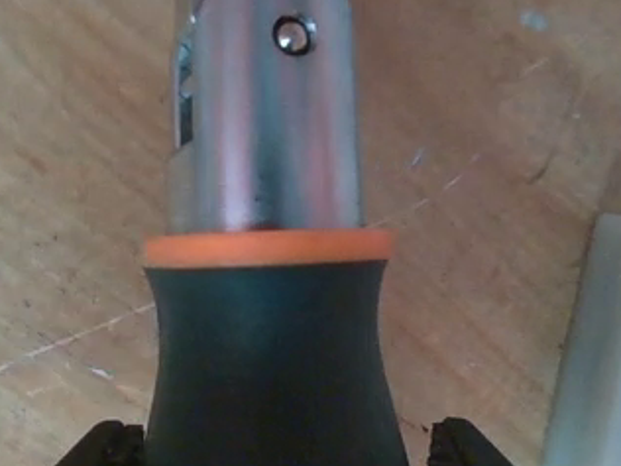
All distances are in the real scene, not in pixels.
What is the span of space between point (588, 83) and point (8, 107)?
0.133m

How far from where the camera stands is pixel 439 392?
174mm

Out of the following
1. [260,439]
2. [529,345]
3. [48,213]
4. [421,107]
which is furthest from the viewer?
[529,345]

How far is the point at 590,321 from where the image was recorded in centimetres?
18.7

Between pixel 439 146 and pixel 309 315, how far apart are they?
9.8 centimetres

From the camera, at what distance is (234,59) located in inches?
3.09

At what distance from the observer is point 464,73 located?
166 mm

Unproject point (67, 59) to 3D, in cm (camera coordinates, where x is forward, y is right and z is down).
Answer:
(12.7, -4.1, -2.9)

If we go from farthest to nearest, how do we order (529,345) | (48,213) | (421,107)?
(529,345)
(421,107)
(48,213)

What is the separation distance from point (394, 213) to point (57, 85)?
0.239 feet

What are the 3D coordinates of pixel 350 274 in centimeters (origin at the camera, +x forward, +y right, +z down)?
(7.9, 0.4, 0.4)

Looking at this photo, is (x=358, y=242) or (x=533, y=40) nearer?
(x=358, y=242)

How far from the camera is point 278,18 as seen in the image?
3.13 inches

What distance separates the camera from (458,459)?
0.082m

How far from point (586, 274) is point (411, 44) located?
0.244 feet

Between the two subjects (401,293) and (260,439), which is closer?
(260,439)

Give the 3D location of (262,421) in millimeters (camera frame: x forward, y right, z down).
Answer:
(74, -5, 18)

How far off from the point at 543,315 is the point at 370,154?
64mm

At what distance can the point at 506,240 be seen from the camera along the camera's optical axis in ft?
0.584

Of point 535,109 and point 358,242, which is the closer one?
point 358,242

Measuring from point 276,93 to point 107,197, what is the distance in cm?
6.3

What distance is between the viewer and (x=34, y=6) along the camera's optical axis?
12.3 cm

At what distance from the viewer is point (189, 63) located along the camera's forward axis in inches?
3.20
